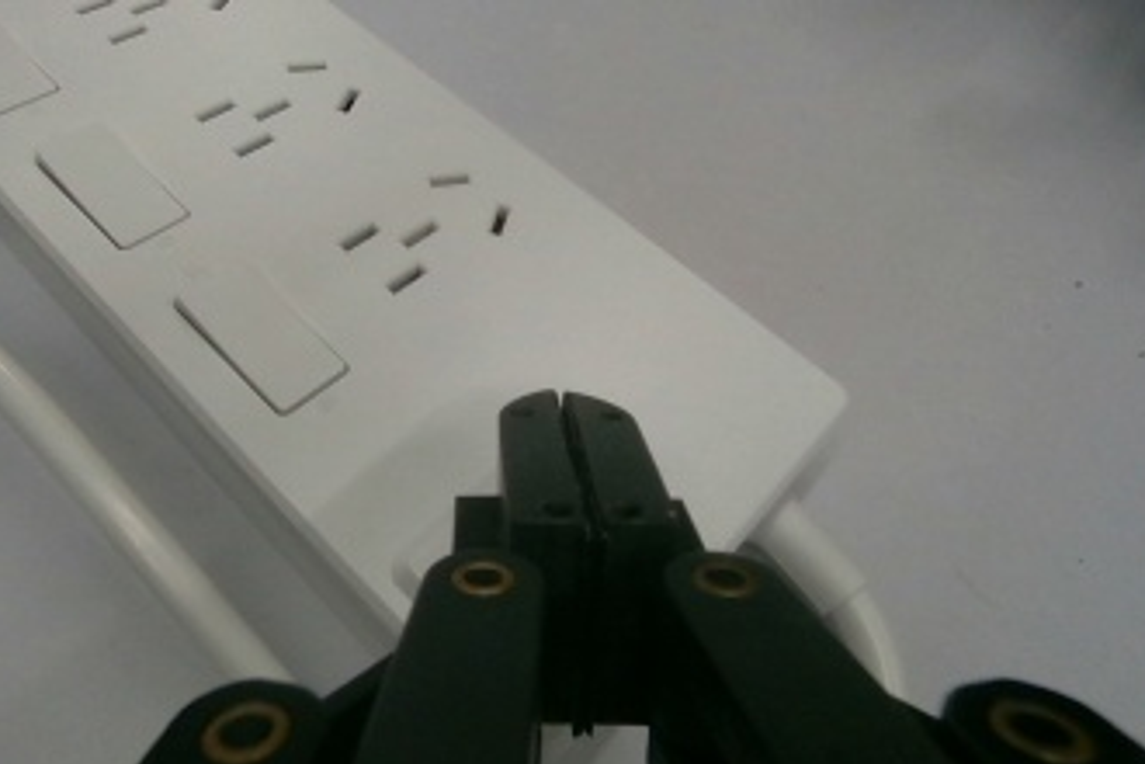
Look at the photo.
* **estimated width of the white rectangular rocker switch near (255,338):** 1.4 centimeters
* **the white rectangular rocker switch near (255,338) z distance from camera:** 12.1 centimeters
